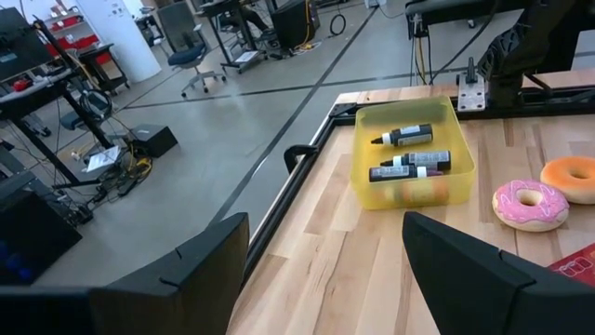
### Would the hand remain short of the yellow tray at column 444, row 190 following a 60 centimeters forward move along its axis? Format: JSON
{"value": false}

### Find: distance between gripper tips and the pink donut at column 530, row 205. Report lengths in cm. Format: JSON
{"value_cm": 43.5}

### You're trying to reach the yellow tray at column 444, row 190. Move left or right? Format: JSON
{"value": "right"}

